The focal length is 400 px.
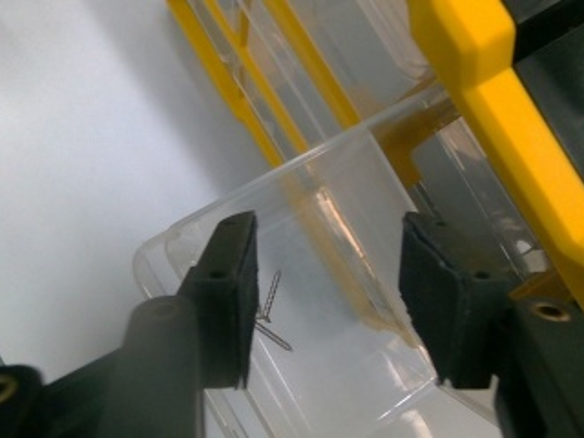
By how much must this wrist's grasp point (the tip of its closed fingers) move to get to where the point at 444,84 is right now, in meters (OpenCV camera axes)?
(0.035, -0.046, 0.004)

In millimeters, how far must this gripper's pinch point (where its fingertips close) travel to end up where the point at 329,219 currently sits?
269

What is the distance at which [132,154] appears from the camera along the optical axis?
39.2 cm

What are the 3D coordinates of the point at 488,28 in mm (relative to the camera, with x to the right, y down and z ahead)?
(51, -50, 102)

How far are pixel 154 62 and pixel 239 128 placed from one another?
110 mm

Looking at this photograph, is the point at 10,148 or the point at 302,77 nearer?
the point at 302,77

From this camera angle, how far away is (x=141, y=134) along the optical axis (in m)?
0.396

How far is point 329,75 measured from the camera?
0.202m

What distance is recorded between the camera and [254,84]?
304 mm

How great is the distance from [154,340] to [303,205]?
13.17 inches

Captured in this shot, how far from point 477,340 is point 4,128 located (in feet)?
1.469

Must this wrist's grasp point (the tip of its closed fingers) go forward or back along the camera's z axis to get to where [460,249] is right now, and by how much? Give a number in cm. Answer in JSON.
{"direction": "back", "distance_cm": 3.0}

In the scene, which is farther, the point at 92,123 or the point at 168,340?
the point at 92,123

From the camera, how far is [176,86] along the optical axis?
1.332 ft

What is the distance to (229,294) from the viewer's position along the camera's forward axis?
0.242ft

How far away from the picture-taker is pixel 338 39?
0.589ft

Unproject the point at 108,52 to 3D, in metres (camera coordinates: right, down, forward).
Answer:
(-0.186, -0.169, 0.400)

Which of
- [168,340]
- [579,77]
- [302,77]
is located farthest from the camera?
[302,77]

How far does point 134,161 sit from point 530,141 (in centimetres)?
36.2

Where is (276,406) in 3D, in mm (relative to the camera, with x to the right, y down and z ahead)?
(-15, 182, 385)

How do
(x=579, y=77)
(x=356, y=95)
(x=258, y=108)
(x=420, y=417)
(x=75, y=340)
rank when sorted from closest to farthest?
(x=579, y=77) < (x=356, y=95) < (x=258, y=108) < (x=75, y=340) < (x=420, y=417)

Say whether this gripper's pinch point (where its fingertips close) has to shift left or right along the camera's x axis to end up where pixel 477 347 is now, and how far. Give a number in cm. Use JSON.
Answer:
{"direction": "right", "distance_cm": 2.5}

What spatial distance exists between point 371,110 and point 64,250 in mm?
324

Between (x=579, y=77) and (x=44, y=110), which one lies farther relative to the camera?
(x=44, y=110)

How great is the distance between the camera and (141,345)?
6.1 cm

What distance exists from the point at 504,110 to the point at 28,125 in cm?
42.0

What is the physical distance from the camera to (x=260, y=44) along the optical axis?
276 mm
